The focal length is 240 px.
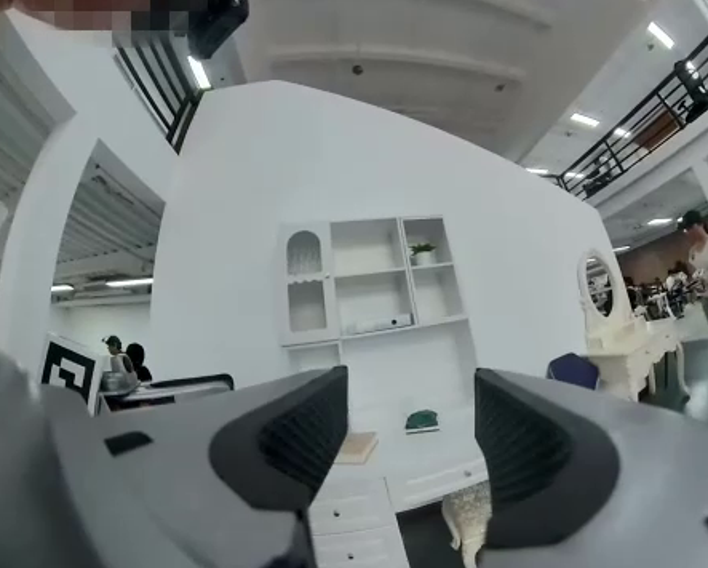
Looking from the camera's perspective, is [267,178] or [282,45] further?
[282,45]

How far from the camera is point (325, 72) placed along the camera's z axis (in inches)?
156.51

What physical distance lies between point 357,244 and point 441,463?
50.78 inches

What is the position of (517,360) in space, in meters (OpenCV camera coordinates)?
(1.102, 0.571, 1.415)

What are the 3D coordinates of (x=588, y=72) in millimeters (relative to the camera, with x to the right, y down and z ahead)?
(4058, -3824, 2037)

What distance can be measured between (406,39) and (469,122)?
103.51 inches

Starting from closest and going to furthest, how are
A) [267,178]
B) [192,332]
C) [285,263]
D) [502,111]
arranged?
[285,263] < [192,332] < [267,178] < [502,111]

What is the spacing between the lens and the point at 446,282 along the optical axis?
56.65 inches

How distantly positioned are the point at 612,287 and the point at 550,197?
1.10 m

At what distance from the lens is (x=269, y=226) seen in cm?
162.6

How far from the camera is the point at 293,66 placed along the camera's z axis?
3.83 m

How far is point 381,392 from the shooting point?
1401 millimetres

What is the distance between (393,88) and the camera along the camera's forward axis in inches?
167.19

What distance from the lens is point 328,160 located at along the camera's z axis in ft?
5.71

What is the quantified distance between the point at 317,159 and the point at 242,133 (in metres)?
0.77

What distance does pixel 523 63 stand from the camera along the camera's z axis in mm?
3061

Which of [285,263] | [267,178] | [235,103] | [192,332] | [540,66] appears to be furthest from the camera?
[540,66]

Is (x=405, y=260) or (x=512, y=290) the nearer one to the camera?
(x=405, y=260)

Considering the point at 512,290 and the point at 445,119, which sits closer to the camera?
the point at 512,290

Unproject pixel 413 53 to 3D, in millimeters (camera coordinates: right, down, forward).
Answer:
(945, -4571, 3468)

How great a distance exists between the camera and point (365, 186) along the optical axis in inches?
66.49

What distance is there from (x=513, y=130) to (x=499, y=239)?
5.32 meters

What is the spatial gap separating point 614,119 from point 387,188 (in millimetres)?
6679
